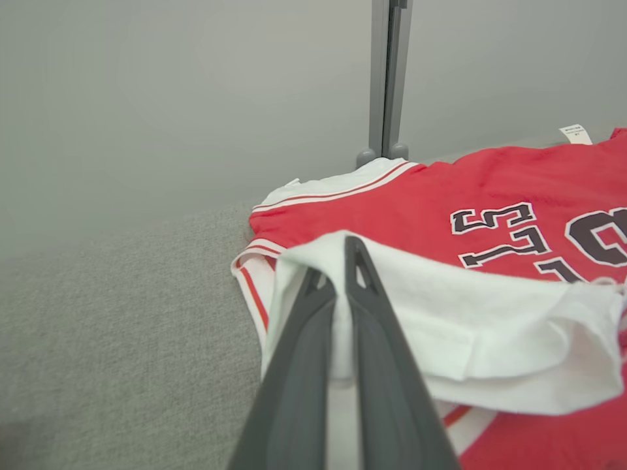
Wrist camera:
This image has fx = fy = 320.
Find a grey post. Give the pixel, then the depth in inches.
386,79, 21.1 inches
